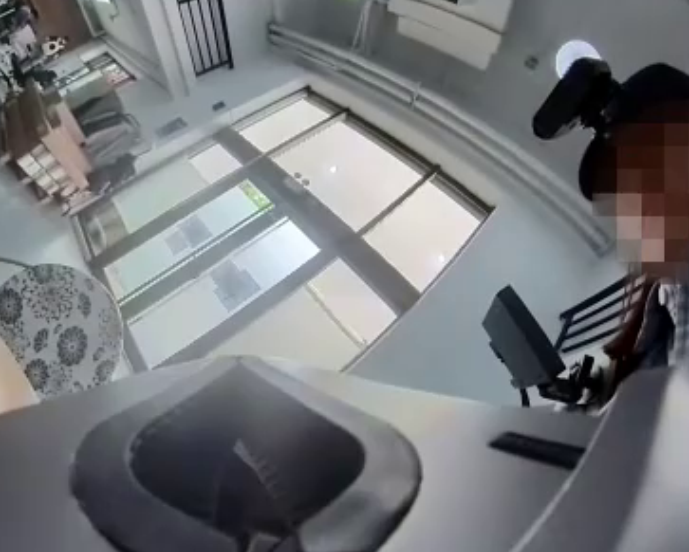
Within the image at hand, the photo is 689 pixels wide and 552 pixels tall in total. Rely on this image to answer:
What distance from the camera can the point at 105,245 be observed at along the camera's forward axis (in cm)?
252.7

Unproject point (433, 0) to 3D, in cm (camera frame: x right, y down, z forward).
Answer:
(141.7, -321.7, 271.8)

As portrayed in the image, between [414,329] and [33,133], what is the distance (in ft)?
12.45

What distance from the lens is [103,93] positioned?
2525 millimetres

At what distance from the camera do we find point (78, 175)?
1.89 meters

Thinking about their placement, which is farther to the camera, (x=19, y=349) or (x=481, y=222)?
(x=481, y=222)

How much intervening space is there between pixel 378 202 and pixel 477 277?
138.8cm

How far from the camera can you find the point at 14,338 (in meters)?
0.40

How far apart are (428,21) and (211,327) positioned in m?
4.48

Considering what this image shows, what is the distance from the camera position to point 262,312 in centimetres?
271.3

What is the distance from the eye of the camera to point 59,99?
1.52 meters

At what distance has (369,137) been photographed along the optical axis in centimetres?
390.5

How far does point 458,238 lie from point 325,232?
1594 mm

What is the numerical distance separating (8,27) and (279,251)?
652.5cm

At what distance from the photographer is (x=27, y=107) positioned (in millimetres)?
1301

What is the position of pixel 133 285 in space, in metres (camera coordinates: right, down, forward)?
(-2.166, 0.188, 2.489)

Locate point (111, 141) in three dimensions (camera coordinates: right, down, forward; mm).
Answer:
(-2616, -1524, 2295)

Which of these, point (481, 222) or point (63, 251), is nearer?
point (63, 251)

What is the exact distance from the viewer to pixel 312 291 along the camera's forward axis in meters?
2.89

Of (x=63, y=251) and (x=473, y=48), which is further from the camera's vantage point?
(x=473, y=48)

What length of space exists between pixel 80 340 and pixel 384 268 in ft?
9.22
